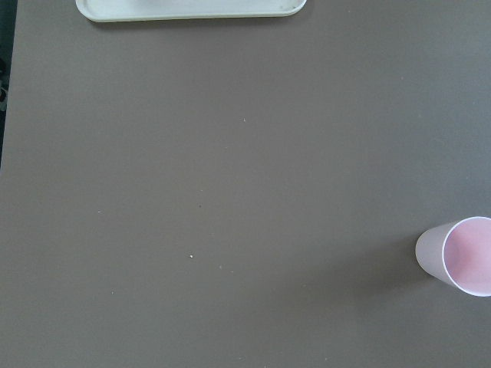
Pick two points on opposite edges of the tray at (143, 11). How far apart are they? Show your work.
True size ≈ 29.2 cm
Edges: (80, 11), (298, 11)
Size in the image = 298 - 80 = 218 px
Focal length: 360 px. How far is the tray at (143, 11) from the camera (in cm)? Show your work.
Depth = focal length · true size / size in the image = 360 · 29.2 / 218 = 48.2 cm
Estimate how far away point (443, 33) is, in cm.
48.0
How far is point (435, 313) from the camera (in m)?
0.422
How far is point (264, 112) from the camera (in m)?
0.464
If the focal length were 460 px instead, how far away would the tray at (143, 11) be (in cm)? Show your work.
Depth = focal length · true size / size in the image = 460 · 29.2 / 218 = 61.6 cm
